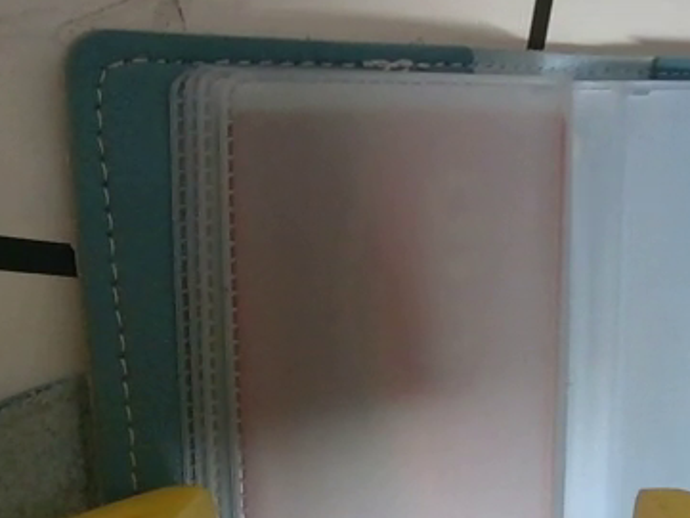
[request] Who's farther from the camera here, pixel column 50, row 106 or pixel column 532, row 385?
[reply] Pixel column 532, row 385.
[request] How much larger is the depth of pixel column 536, row 304 than that of pixel column 69, row 60 (cm)? A rough figure will do. Spell it out.
[reply] Three centimetres.
[request] Depth-wise, pixel column 43, row 44 or pixel column 570, row 151: which comes first?
[reply] Pixel column 43, row 44.
[request] Estimate the distance from the camera to pixel column 348, row 442. I need it in cm. A rough figure will do. Spell it out.
[reply] Eleven centimetres.
[request] I need the actual distance from pixel column 536, row 304 to pixel column 348, row 442, not the on-screen one. I need it in cm. A rough figure will do. Spell it out.
[reply] Four centimetres.
[request] How far is pixel column 532, row 385 to pixel column 50, row 106 (cm)? A rough figure will do. Spell it out.
[reply] Eight centimetres.
